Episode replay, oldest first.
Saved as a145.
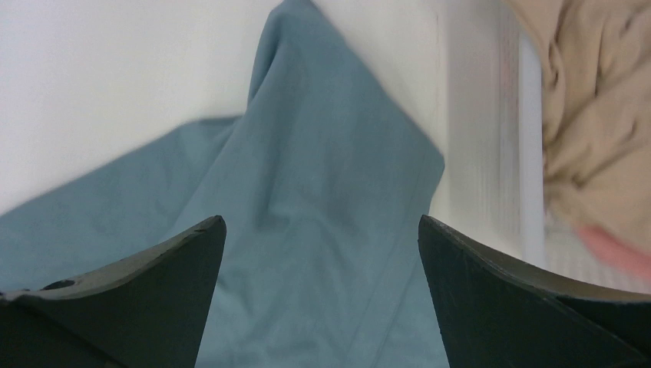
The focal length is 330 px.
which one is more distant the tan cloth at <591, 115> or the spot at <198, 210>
The spot at <198, 210>.
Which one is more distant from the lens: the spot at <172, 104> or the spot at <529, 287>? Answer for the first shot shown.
The spot at <172, 104>.
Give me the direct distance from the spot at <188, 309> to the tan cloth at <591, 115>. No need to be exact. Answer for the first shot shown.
About 10 inches.
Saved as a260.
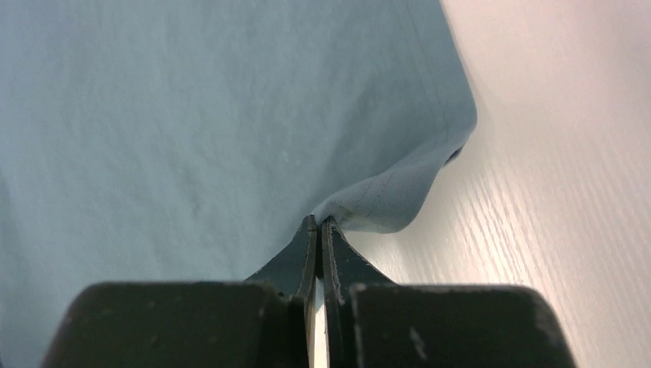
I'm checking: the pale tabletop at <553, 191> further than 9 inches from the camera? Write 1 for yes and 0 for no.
0
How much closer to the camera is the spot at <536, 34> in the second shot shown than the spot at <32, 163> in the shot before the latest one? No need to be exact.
6 inches.
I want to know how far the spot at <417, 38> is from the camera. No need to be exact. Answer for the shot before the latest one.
About 13 inches.
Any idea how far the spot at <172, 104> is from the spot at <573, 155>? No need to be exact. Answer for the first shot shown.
About 13 inches.
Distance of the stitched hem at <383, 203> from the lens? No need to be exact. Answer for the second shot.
About 7 inches.
